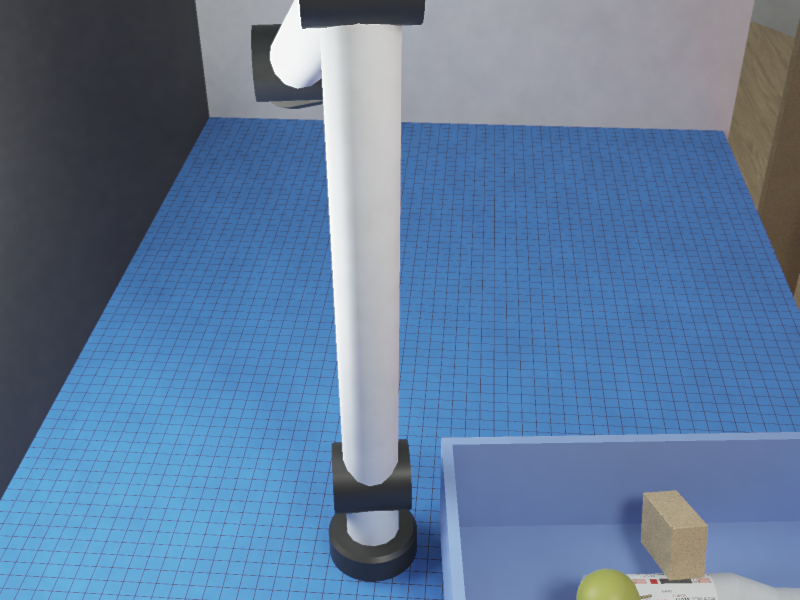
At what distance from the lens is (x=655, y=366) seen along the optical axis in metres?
1.31

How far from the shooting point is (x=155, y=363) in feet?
4.33

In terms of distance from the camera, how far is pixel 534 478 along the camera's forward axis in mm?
1042

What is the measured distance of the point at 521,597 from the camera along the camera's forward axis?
39.54 inches

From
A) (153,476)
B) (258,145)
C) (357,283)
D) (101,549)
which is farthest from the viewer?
(258,145)

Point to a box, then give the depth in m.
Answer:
(674, 535), 0.932 m

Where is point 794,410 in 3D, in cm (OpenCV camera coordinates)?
(47.5, 13.3, 123.5)

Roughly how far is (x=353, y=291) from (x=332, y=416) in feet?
1.54

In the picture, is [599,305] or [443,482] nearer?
[443,482]

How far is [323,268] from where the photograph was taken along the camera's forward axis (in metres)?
1.50

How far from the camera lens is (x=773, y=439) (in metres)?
1.02

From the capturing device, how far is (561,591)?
1.01 metres

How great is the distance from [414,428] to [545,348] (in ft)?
0.76

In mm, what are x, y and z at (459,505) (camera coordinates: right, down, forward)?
(62, 213, 1063)

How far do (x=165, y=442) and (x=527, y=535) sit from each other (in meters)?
0.43

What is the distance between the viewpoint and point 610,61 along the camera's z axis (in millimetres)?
1818

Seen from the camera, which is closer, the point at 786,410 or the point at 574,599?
the point at 574,599

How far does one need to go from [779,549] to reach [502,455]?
0.31m
